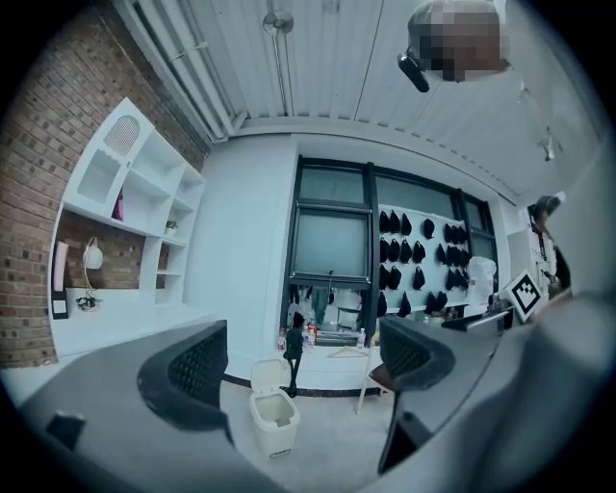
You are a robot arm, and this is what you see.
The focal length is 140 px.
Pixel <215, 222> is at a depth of 1.27 m.
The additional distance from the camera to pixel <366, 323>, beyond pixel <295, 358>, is 0.33 m.
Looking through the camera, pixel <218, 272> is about 1.18 m away.
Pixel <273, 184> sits 1.33 m from the camera.
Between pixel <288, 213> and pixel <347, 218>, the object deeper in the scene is pixel <347, 218>.
